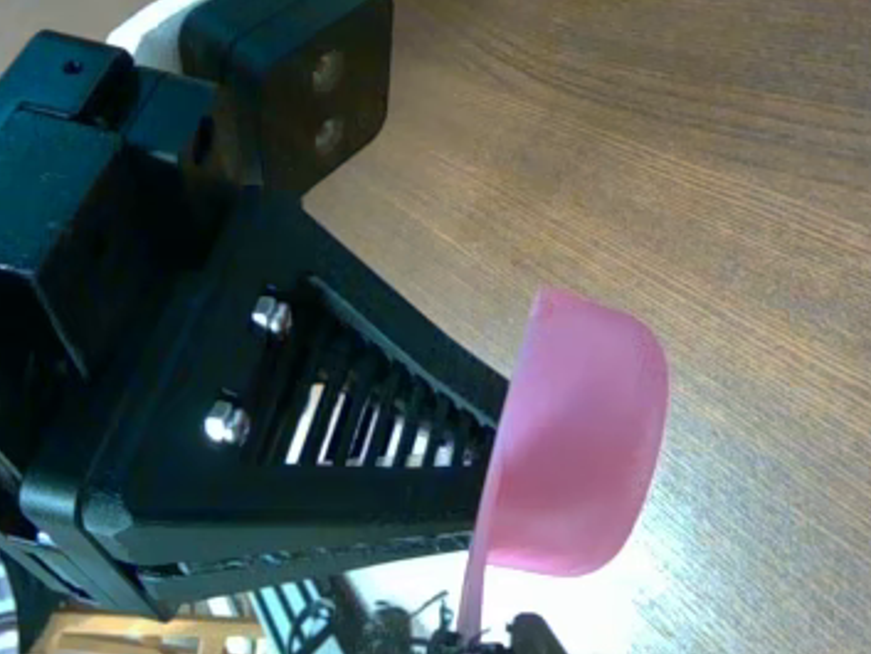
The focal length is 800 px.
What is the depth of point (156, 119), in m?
0.118
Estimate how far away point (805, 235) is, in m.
0.318
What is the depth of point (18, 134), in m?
0.108
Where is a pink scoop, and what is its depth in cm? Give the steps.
Pixel: (581, 430)
Opposite edges: (492, 458), (643, 501)
Span in the image = √((643 − 492)² + (501 − 458)²) = 157 px
True span ≈ 2.4 cm
Depth = focal length × true span ÷ span in the image = 800 × 2.4 ÷ 157 = 12.2 cm
